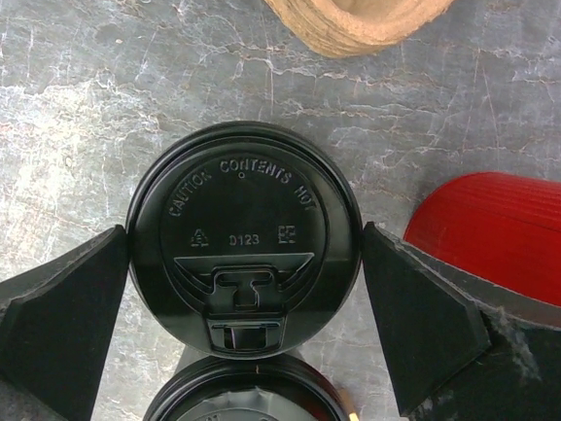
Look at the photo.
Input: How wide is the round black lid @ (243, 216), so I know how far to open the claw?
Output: 8 cm
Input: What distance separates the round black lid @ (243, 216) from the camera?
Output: 14 cm
